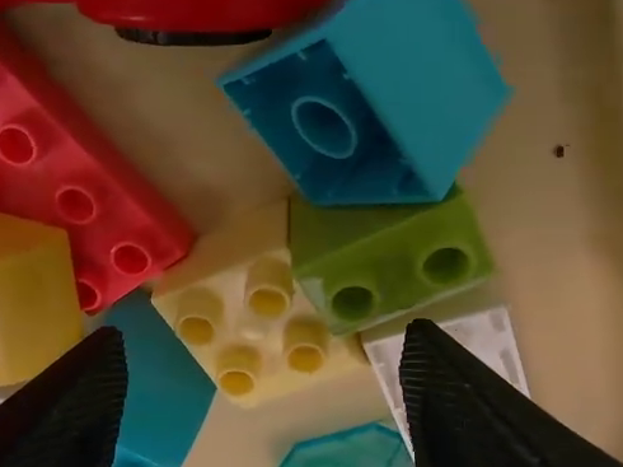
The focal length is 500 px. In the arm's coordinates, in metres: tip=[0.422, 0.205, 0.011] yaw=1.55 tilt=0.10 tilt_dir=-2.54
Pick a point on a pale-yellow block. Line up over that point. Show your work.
Pale-yellow block: pixel (211, 328)
Going straight down, the gripper lands at: (267, 326)
Error right in the image ~ -0.011 m
Error up in the image ~ -0.001 m
Image right, in the arm's axes = (cos(yaw), sin(yaw)) = (cos(1.55), sin(1.55)) = (0.021, 1.000)
Image up, in the arm's axes = (-sin(yaw), cos(yaw)) = (-1.000, 0.021)
Move = error right * image right + error up * image up = -0.011 * (0.021, 1.000) + (-0.001) * (-1.000, 0.021) = (0.001, -0.011) m
Goal = tip + move = (0.422, 0.205) + (0.001, -0.011) = (0.423, 0.194) m
Distance to move = sqrt(0.001**2 + (-0.011)**2) = 0.011 m
Lined up before the move (within 0.02 m)? 0.011 < 0.02, so yes
